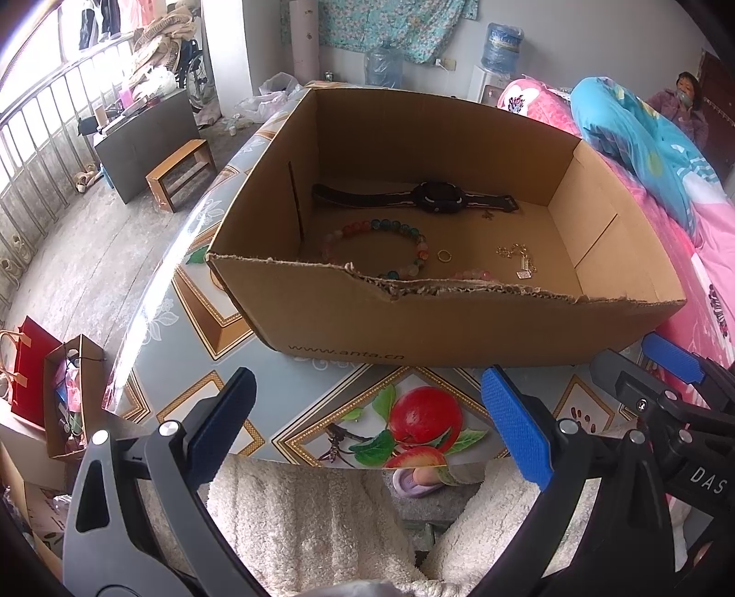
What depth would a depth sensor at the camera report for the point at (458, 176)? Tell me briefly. I'd say 29.5 centimeters.
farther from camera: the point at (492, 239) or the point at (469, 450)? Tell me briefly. The point at (492, 239) is farther.
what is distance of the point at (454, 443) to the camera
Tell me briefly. Roughly 17.0 centimeters.
